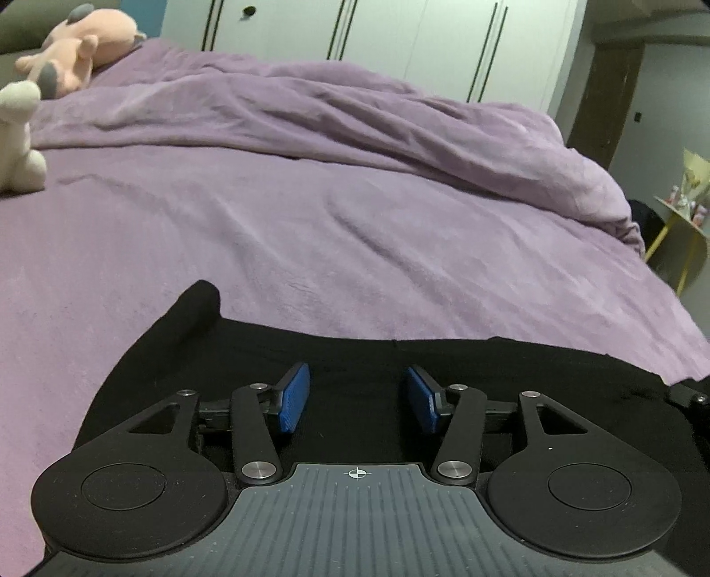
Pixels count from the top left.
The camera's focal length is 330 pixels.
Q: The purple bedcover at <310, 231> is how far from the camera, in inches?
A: around 10.7 in
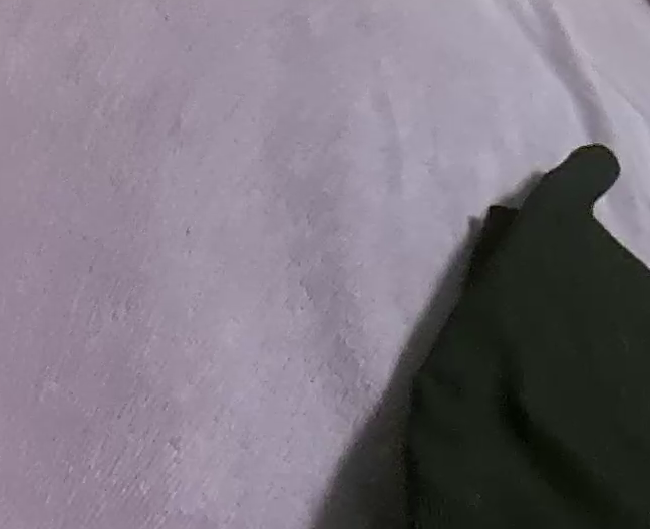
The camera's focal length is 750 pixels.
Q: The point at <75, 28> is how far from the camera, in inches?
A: around 6.7 in
